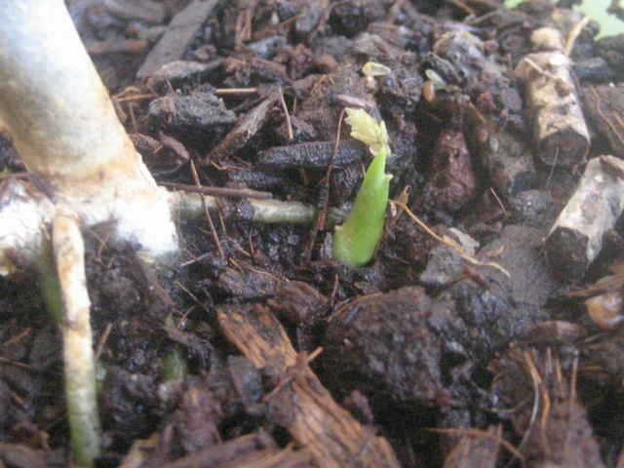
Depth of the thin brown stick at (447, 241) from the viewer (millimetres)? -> ~107 mm.
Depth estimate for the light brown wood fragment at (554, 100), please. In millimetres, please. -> ~120 mm.
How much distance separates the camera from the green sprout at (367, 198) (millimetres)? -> ~105 mm.
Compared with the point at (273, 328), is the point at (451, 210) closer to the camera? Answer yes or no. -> No.
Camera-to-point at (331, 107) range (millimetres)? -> ~115 mm.
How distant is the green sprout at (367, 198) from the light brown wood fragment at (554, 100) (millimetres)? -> ~44 mm.
